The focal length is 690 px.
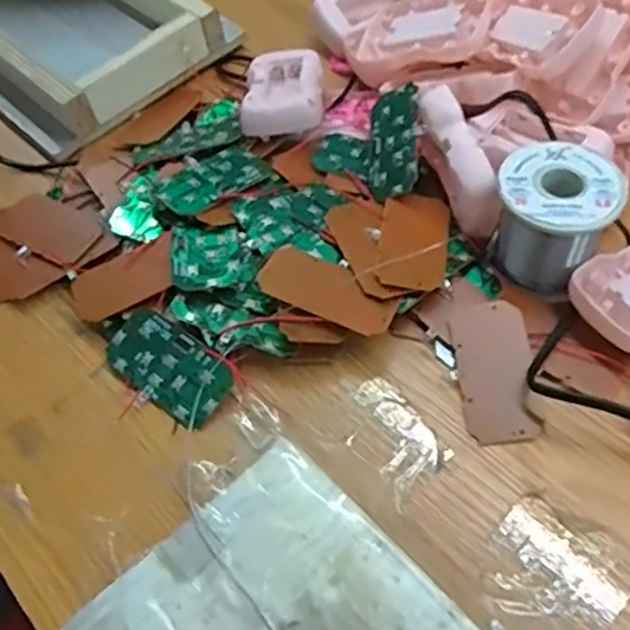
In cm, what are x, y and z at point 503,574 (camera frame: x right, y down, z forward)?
(8.2, 11.2, 30.0)

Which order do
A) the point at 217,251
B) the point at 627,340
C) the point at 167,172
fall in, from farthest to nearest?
1. the point at 167,172
2. the point at 217,251
3. the point at 627,340

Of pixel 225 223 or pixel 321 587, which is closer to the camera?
pixel 321 587

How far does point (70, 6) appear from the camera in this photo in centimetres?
56.8

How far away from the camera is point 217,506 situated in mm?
327

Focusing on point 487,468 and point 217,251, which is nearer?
point 487,468

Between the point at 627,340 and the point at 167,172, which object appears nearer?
the point at 627,340

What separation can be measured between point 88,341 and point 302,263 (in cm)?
13.0

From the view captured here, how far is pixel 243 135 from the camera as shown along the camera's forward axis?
0.455m

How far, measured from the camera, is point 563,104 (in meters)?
0.416

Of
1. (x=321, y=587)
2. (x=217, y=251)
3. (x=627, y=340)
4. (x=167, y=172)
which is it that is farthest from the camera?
(x=167, y=172)

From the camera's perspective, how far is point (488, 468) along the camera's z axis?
32.9cm

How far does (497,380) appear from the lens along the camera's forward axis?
0.347 metres

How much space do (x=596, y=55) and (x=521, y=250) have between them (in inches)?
5.33

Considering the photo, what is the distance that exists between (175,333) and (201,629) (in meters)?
0.148

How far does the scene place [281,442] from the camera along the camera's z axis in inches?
13.42

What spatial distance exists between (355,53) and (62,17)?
26.9 centimetres

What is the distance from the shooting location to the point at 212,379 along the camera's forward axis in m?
0.360

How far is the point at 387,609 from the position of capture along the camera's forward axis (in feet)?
0.955

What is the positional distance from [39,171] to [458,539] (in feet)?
1.205

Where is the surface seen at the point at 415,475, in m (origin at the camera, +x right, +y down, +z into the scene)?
(0.048, 0.076, 0.330)

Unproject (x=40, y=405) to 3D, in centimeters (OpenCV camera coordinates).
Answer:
(-14.8, 4.9, 37.7)

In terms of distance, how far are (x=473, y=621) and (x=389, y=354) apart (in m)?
0.138
